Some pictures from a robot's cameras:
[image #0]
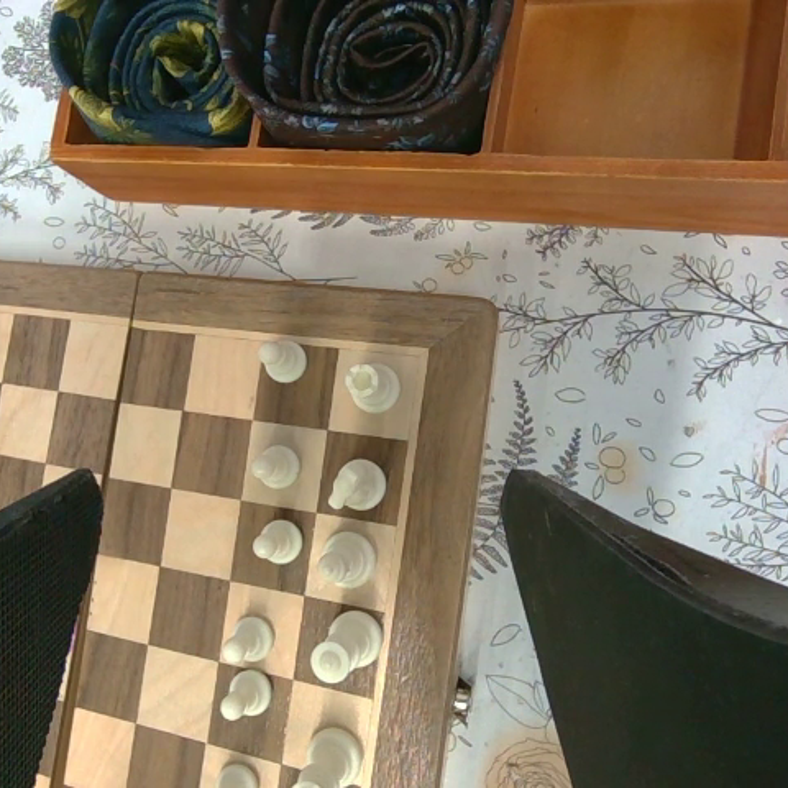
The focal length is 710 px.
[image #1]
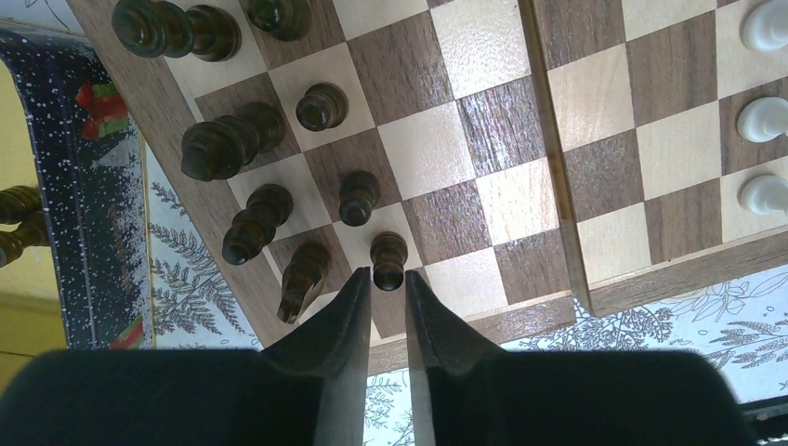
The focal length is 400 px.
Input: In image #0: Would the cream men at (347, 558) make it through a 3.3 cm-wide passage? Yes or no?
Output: yes
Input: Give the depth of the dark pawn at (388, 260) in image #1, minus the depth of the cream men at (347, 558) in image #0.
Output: -9.9 cm
